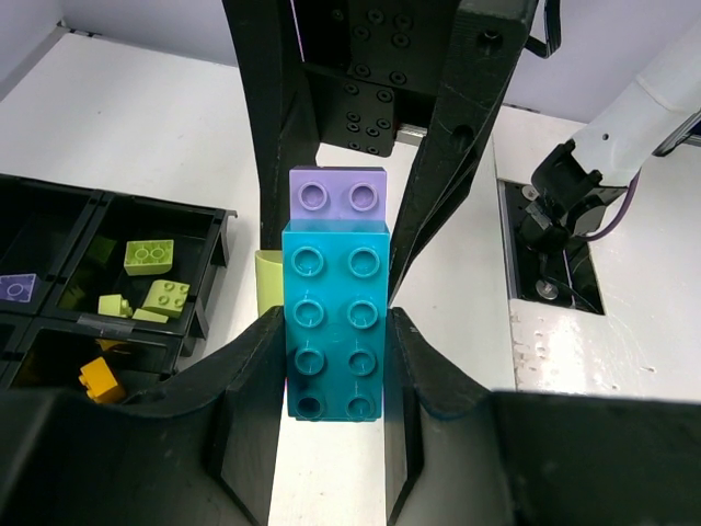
Operator: Compute the norm of the vector from the long cyan brick @ 334,318 to the spot at 138,219. No need to be exact.
Robot: 422 mm
Operator: Compute the norm of the vector from the spot at 530,230 to the spot at 428,119. No need to be exact.
Robot: 394 mm
Operator: Compute the norm of the vector from the spot at 114,294 to the spot at 48,235. No need to be exact.
Robot: 113 mm
